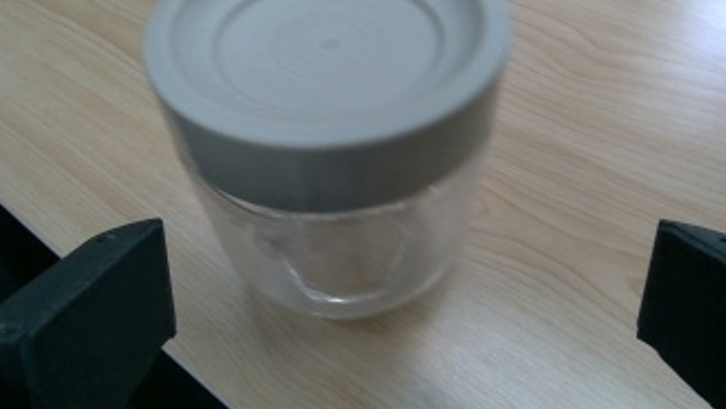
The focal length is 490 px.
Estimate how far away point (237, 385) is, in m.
0.14
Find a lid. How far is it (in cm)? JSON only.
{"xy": [327, 43], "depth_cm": 10.9}
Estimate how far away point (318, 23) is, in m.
0.11
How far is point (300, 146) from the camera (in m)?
0.08
